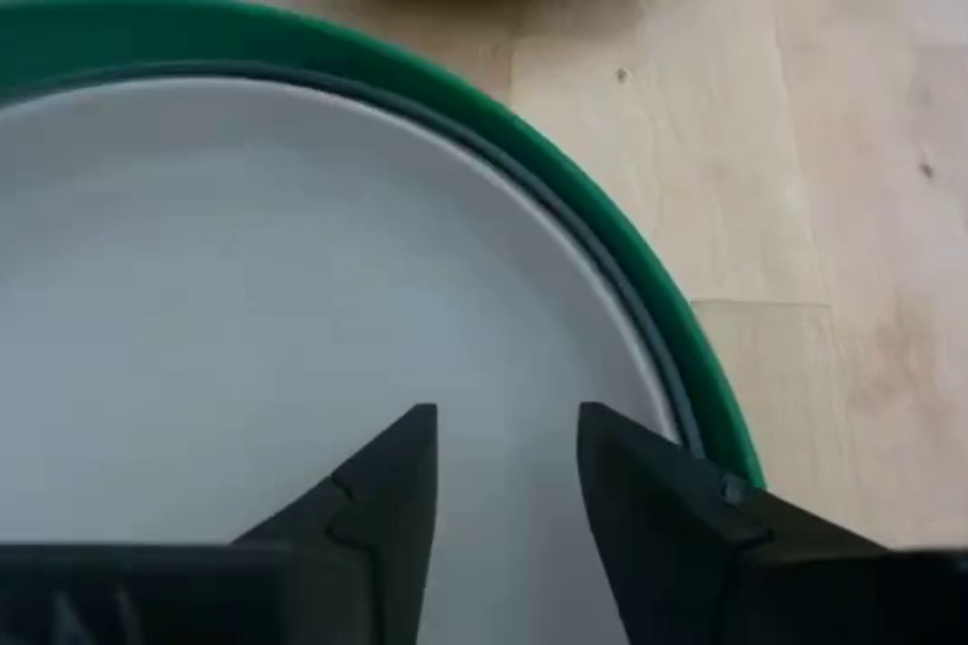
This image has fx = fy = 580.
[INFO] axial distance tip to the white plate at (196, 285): 3.4 cm
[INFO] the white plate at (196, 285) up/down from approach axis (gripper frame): Up by 1.7 cm
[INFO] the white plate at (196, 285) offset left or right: Left by 7.0 cm
